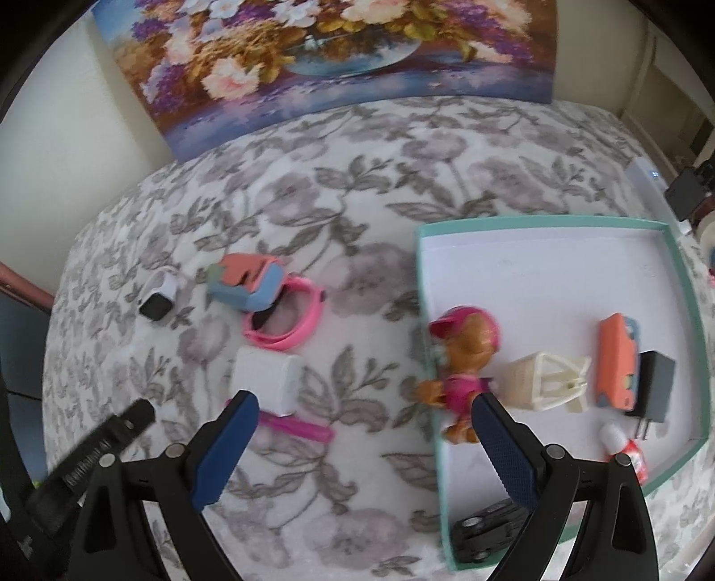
What's the camera's distance to the black toy car at [486, 529]? -> Approximately 5 inches.
depth from camera for the smartwatch at [156, 300] -> Approximately 9 inches.
Estimate depth: the orange-blue toy at [249, 281]. -> Approximately 7 inches.
please estimate depth for the white box at [266, 373] -> Approximately 7 inches.
Which would the camera see as farther away: the surface at [200, 320] or the surface at [251, 514]? -> The surface at [200, 320].
